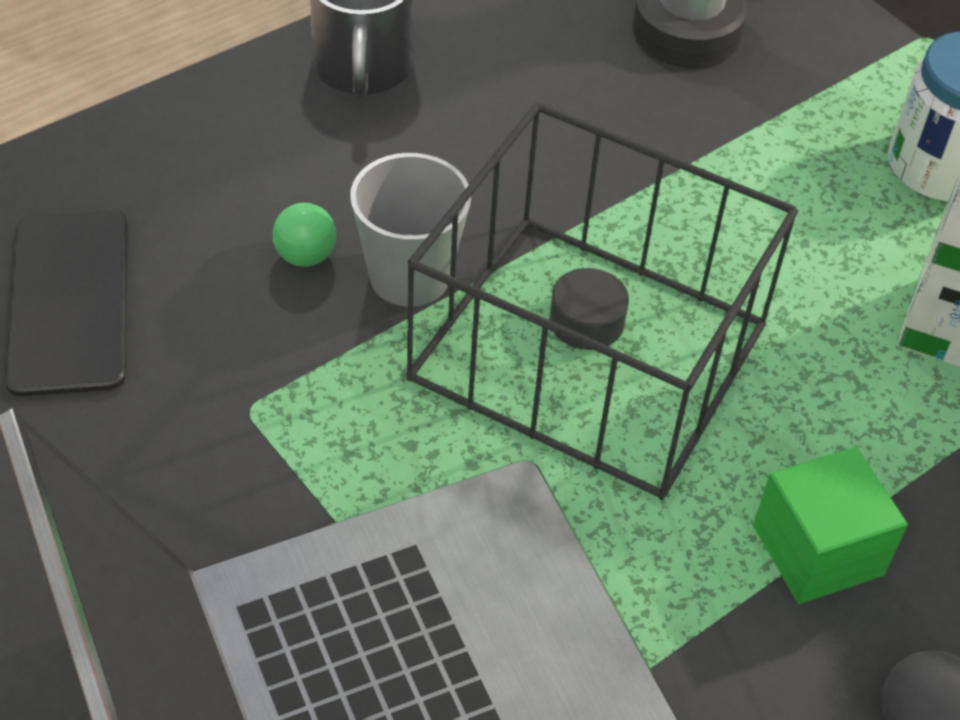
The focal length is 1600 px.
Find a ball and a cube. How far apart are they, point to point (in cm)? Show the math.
Ball: pixel (304, 234), depth: about 106.3 cm
Cube: pixel (828, 524), depth: about 91.0 cm
Gap across the image: about 36.2 cm
Depth gap = 106.3 - 91.0 = 15.3 cm
Straight-line distance = sqrt(gap across the image^2 + depth gap^2) = sqrt(36.2^2 + 15.3^2) = 39.3 cm
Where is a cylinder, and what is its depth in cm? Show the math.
Location: (590, 305)
Opposite edges: (554, 285), (625, 317)
Apparent size = sqrt((625 - 554)^2 + (317 - 285)^2) = 78 px
Real size: about 5.2 cm
Depth = focal length * real size / apparent size = 1600 * 5.2 / 78 = 106.7 cm
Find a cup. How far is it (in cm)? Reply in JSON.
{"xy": [407, 210], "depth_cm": 108.5}
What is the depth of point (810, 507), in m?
0.917
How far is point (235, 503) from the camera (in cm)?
97.2
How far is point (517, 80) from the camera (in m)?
1.224
